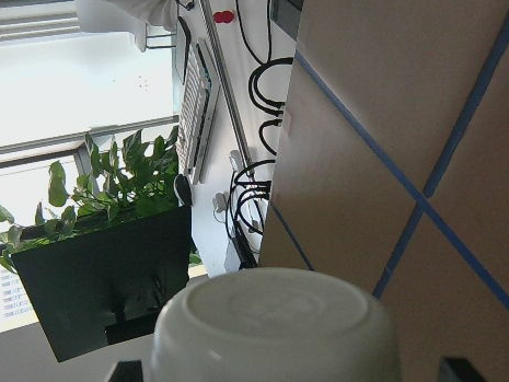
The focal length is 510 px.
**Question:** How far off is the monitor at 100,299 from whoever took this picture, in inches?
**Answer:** 40.6in.

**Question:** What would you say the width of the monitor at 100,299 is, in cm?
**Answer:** 30.6cm.

